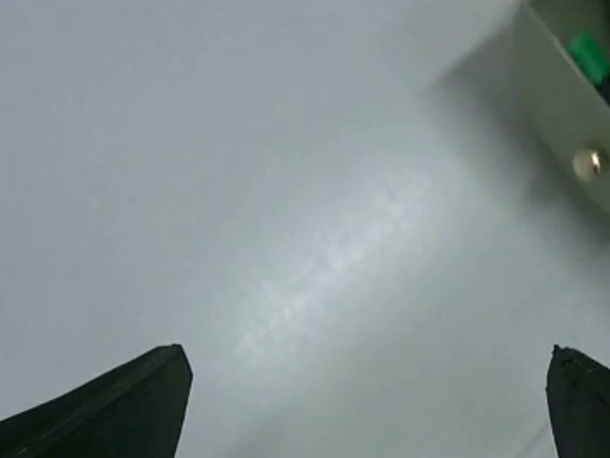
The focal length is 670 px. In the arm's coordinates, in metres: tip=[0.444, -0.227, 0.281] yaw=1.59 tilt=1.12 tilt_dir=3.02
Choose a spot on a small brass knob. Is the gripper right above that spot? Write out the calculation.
Small brass knob: at (590, 160)
Where the gripper would land: (258, 407)
Gap right in the picture ≈ 0.203 m
Gap up in the picture ≈ 0.154 m
Picture right, in the arm's axes = (cos(yaw), sin(yaw)) = (cos(1.59), sin(1.59)) = (-0.019, 1.000)
Picture up, in the arm's axes = (-sin(yaw), cos(yaw)) = (-1.000, -0.019)
Move = gap right × picture right + gap up × picture up = 0.203 × (-0.019, 1.000) + 0.154 × (-1.000, -0.019) = (-0.158, 0.200) m
Goal = tip + move = (0.444, -0.227) + (-0.158, 0.200) = (0.286, -0.027) m
Length of the move = √((-0.158)² + 0.200²) = 0.255 m
Lined up (within 0.02 m)? 0.255 ≥ 0.02, so no
